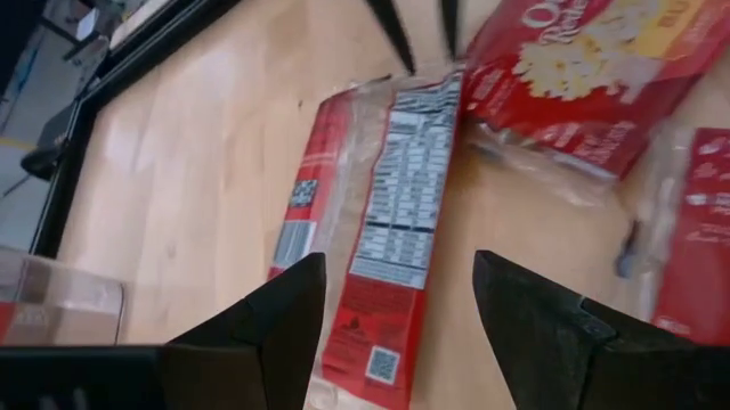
Operator: Can you tell me which is farther away, the spot at x=363, y=117 or the spot at x=439, y=338?
[A] the spot at x=439, y=338
[B] the spot at x=363, y=117
Robot: [B] the spot at x=363, y=117
Operator: hey which is further back, the spot at x=493, y=269 or the spot at x=502, y=148
[A] the spot at x=493, y=269
[B] the spot at x=502, y=148
Robot: [B] the spot at x=502, y=148
Operator: farther from camera: the spot at x=254, y=64 or the spot at x=514, y=362?
[A] the spot at x=514, y=362
[B] the spot at x=254, y=64
Robot: [B] the spot at x=254, y=64
Operator: How far away from the viewer does the spot at x=488, y=214 sit?
[A] 169 mm
[B] 578 mm
[C] 1069 mm
[D] 313 mm
Robot: [A] 169 mm
